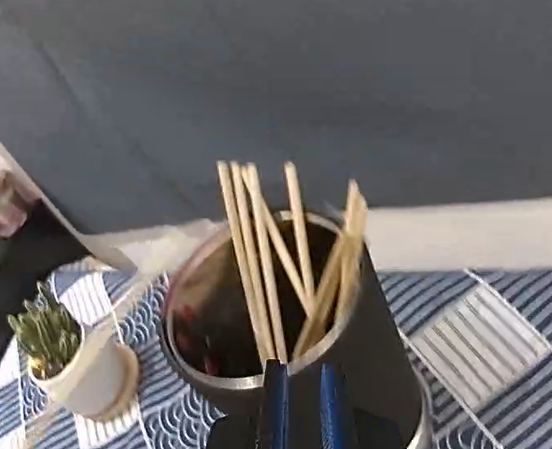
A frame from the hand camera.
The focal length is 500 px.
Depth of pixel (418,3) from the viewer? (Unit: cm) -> 28.8 cm
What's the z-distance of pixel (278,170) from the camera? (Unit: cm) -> 44.8 cm
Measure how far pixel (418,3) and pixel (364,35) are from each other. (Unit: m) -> 0.045 m
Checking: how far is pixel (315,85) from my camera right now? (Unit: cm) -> 36.4 cm
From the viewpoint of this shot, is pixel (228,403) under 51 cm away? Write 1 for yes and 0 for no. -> 1
